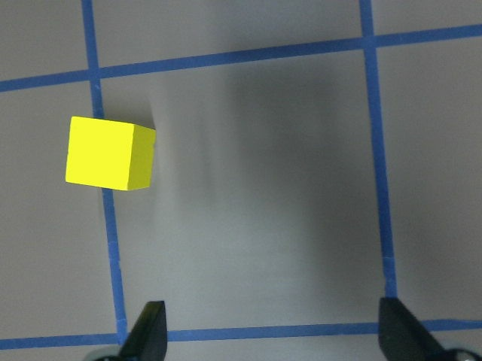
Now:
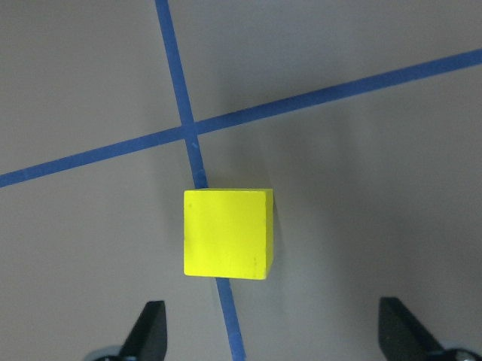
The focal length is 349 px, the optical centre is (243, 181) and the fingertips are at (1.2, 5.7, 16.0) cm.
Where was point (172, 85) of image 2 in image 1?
[84, 34]
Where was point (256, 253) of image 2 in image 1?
[121, 169]
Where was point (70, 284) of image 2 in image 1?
out of view
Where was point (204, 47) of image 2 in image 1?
[114, 7]
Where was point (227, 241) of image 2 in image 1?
[99, 158]
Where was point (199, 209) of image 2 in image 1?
[81, 131]
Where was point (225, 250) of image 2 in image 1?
[97, 164]
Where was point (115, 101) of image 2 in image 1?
[34, 41]
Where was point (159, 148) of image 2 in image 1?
[67, 85]
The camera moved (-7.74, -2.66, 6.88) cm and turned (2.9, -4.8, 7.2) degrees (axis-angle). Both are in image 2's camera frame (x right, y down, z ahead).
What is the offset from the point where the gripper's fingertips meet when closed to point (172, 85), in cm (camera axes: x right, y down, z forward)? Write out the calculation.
In image 1: (84, 34)
Lens distortion: small
Without the rotation = (84, 34) rotated by (-2.9, 4.8, -7.2) degrees = (106, 77)
Disparity in x = 106 - 172 = -66 px
Pixels from centre = 106 - 243 = -137 px
Depth = (focal length × move right - pixels from centre × move ahead) / disparity = (349 × (-7.74) - (-137) × 6.88) / (-66) = (-2701.26 - (-942.56)) / (-66) = -1758.7 / (-66) = 26.6 cm
Right of the camera = (x - centre x) × depth / focal length = (172 - 243) × 26.6 / 349 = -5.4 cm
Down from the camera = (y - centre y) × depth / focal length = (85 - 181) × 26.6 / 349 = -7.3 cm
Offset = (right, down, depth) - fingertips = (-5.4, -7.3, 26.6) - (1.2, 5.7, 16.0) = (-6.6, -13.0, 10.6) cm
If I closed now, would that point be between the fingertips? no
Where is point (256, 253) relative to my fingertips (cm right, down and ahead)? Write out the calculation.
In image 1: (121, 169)
Lens distortion: small
Without the rotation = (121, 169) rotated by (-2.9, 4.8, -7.2) degrees = (153, 200)
Disparity in x = 153 - 256 = -103 px
Pixels from centre = 153 - 243 = -90 px
Depth = (focal length × move right - pixels from centre × move ahead) / disparity = (349 × (-7.74) - (-90) × 6.88) / (-103) = (-2701.26 - (-619.2)) / (-103) = -2082.06 / (-103) = 20.2 cm
Right of the camera = (x - centre x) × depth / focal length = (256 - 243) × 20.2 / 349 = 0.8 cm
Down from the camera = (y - centre y) × depth / focal length = (253 - 181) × 20.2 / 349 = 4.2 cm
Offset = (right, down, depth) - fingertips = (0.8, 4.2, 20.2) - (1.2, 5.7, 16.0) = (-0.4, -1.5, 4.2) cm
If I closed now, would that point be between the fingertips? no
